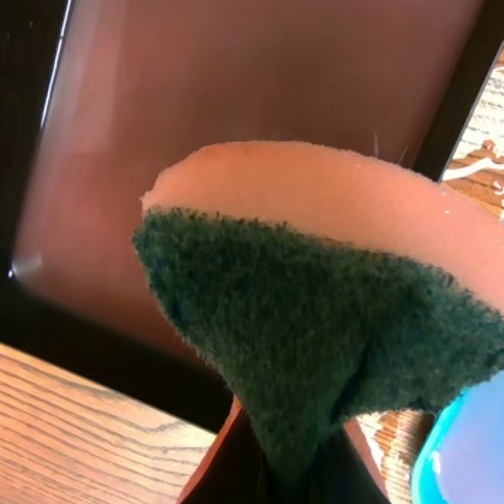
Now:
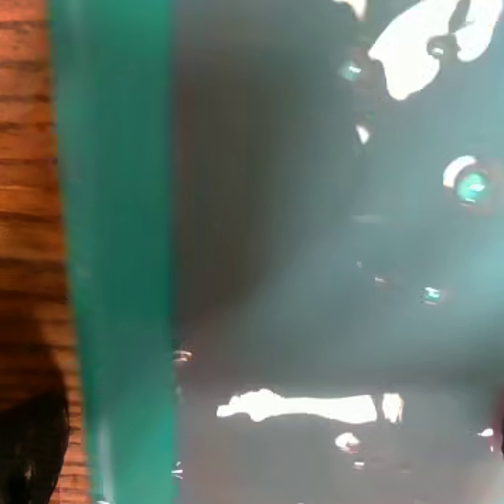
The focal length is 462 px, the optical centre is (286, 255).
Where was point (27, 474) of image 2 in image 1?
on the gripper
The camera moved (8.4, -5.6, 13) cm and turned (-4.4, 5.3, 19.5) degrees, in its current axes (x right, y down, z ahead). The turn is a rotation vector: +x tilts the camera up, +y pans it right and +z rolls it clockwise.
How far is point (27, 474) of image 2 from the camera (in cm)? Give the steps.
Same point in image 1: it moves with the camera, so can't triangulate
Depth ≈ 8.2 cm
